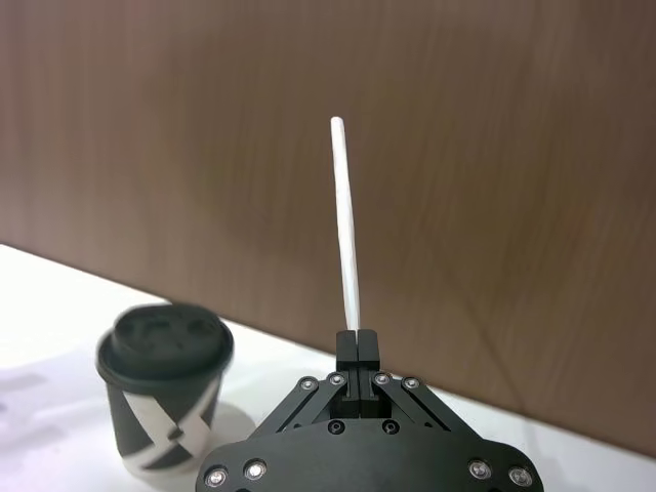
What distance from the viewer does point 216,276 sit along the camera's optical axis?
0.492 metres

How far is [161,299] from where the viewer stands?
52.2 cm

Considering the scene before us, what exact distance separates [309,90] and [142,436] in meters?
0.324

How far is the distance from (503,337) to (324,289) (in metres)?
0.194

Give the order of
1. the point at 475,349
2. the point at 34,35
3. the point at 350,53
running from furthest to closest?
1. the point at 34,35
2. the point at 475,349
3. the point at 350,53

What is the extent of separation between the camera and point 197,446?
0.957 ft

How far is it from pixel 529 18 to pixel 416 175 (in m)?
0.155

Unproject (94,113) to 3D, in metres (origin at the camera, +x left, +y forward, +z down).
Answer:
(0.280, 0.475, -0.158)

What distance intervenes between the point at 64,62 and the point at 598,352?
0.656m

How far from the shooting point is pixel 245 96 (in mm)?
415

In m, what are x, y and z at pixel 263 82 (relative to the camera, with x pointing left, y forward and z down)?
(0.067, 0.405, -0.165)

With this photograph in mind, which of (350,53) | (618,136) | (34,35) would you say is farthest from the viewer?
(34,35)

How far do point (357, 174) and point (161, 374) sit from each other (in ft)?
0.834

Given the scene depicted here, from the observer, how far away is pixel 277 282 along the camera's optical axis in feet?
1.539

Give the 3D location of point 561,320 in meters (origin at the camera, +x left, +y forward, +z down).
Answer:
(-0.222, 0.384, 0.071)

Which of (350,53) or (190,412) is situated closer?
(190,412)

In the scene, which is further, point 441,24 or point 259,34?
point 259,34

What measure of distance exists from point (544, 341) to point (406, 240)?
169 millimetres

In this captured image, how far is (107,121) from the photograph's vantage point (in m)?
0.474

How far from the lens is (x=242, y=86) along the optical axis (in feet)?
1.354

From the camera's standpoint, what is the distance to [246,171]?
0.440m

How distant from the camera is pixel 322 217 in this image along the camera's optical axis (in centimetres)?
42.9
